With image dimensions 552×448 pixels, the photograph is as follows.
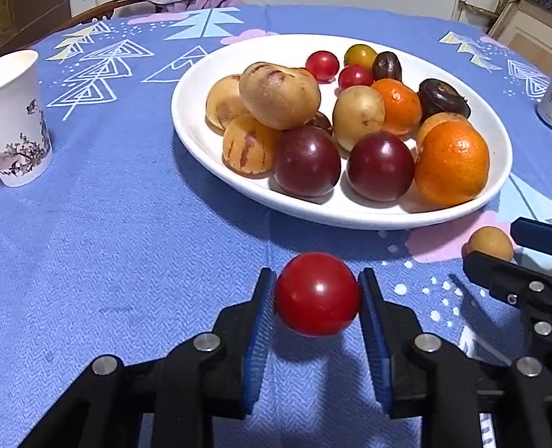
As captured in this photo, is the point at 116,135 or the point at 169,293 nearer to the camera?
the point at 169,293

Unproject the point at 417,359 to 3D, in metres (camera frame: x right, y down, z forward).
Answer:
(0.034, 0.034, 0.074)

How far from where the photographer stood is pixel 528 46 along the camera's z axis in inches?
37.56

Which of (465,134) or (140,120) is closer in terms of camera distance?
(465,134)

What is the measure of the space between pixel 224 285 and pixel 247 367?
9.0 centimetres

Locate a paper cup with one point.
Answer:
(9, 116)

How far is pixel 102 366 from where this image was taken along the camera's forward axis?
0.07 meters

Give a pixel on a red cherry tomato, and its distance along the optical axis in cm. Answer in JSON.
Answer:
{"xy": [317, 292], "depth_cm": 10.8}

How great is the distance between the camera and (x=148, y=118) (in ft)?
0.85

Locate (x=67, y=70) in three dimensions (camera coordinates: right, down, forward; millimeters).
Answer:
(-261, -177, 325)

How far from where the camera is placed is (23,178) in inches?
7.89

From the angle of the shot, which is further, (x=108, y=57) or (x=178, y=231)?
(x=108, y=57)

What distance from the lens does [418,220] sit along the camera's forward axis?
0.15 metres

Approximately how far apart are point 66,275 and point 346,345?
0.15 meters

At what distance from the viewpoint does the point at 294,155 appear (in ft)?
0.56

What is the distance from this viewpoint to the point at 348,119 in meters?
0.20

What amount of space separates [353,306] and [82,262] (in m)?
0.15

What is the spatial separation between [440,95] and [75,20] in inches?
40.62

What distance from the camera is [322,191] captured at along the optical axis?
7.10 inches
